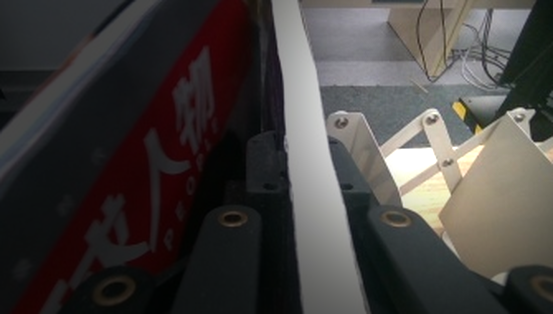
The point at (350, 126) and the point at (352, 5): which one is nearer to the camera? The point at (350, 126)
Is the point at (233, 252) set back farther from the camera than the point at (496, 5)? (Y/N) N
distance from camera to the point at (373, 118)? 4.9 feet
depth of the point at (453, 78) 5.7 feet
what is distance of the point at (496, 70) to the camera 5.7 feet
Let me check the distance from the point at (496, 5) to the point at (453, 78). 1.1 feet
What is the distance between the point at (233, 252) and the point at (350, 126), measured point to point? 0.7 feet
